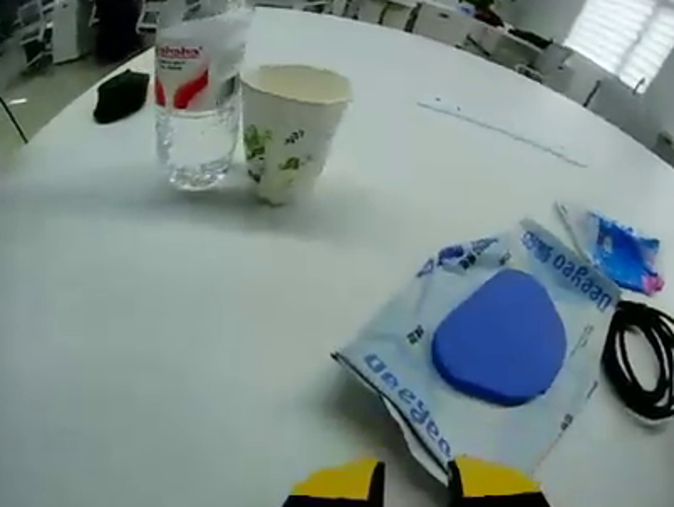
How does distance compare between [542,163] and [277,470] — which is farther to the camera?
[542,163]

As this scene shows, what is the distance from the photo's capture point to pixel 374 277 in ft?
0.696

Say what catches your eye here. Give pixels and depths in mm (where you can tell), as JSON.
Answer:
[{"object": "water bottle", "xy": [198, 73]}, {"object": "black cable coil", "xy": [648, 361]}, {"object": "white table", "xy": [86, 358]}, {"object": "blue tissue pack", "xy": [617, 252], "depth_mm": 291}, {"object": "paper cup", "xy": [292, 128], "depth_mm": 193}]

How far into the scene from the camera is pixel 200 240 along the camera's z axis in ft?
0.689

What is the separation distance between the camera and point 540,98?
0.723 metres

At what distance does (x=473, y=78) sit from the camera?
63.9cm

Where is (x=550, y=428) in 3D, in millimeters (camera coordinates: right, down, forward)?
(115, 96, 152)

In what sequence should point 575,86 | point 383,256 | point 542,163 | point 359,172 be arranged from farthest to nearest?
1. point 575,86
2. point 542,163
3. point 359,172
4. point 383,256

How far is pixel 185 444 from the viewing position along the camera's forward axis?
0.130 m

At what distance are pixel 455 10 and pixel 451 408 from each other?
339.3cm

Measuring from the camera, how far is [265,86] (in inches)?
8.52

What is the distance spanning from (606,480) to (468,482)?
0.509 feet

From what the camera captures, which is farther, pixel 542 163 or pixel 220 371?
pixel 542 163

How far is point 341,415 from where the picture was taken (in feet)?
0.496

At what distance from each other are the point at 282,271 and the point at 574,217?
0.314m

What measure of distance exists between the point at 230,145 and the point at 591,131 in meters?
0.841

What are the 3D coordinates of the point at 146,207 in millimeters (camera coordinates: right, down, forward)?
(-135, -36, 223)

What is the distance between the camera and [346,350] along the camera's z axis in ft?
0.485
